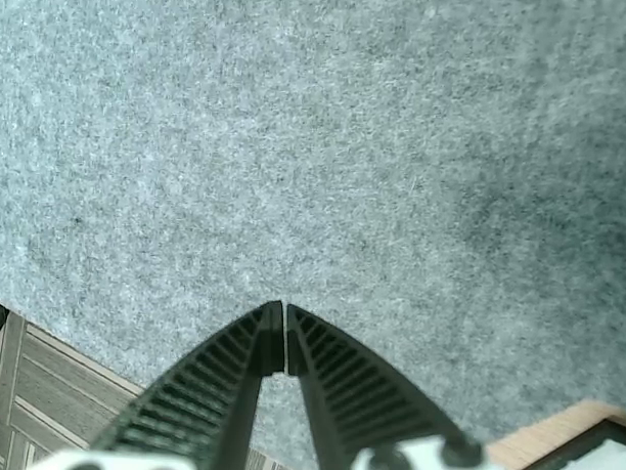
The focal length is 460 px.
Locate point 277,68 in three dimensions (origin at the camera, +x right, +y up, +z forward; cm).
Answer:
(-1.7, 7.8, 21.7)

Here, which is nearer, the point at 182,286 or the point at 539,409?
the point at 539,409

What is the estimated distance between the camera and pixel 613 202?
0.547 ft

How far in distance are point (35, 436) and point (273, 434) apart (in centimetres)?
139.0

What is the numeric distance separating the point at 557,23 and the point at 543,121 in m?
0.035

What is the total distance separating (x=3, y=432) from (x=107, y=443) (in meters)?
1.640

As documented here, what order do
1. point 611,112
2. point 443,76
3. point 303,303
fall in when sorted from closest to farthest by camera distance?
1. point 611,112
2. point 443,76
3. point 303,303

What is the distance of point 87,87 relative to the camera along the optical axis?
0.265 metres

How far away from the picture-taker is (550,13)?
6.73 inches

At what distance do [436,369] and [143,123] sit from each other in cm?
19.4

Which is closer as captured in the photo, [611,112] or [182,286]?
[611,112]

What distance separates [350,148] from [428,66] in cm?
4.6

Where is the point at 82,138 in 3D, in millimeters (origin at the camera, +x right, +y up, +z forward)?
(-135, 56, 270)

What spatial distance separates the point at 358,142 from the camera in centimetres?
20.4

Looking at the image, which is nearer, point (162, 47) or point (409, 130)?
point (409, 130)

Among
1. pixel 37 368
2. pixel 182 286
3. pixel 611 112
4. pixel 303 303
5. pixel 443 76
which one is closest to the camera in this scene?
pixel 611 112

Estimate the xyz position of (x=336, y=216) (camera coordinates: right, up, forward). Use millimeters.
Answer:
(11, 8, 211)

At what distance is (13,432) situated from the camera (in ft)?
4.373

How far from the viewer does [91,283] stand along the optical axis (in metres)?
0.275

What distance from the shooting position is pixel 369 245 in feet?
0.674

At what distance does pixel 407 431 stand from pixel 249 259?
0.159 m

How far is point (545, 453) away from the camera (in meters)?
0.188

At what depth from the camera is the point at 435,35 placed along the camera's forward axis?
18.8 cm
